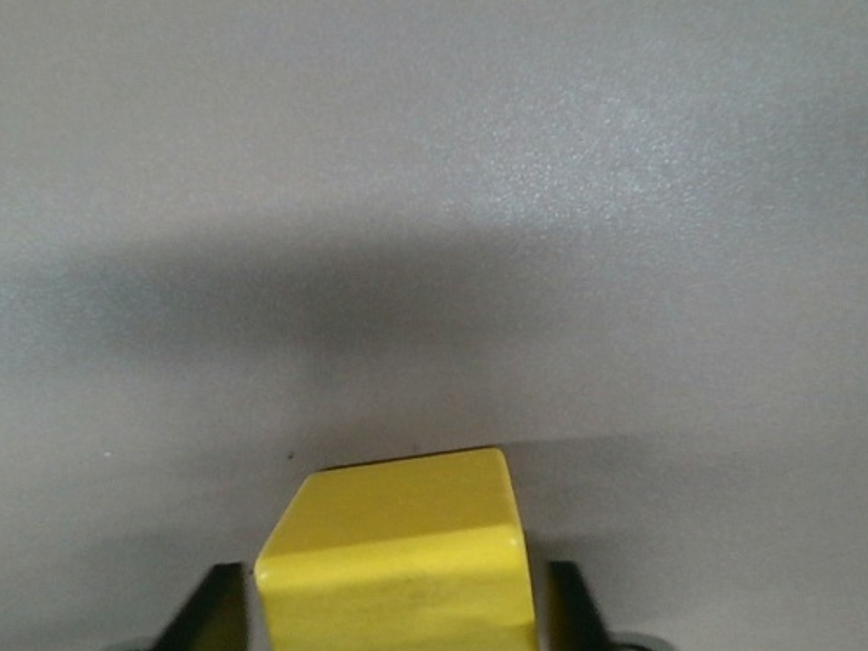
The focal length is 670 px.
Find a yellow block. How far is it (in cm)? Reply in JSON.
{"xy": [391, 570], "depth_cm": 12.6}
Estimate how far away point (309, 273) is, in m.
0.166
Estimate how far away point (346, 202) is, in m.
0.163
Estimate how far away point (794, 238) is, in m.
0.161
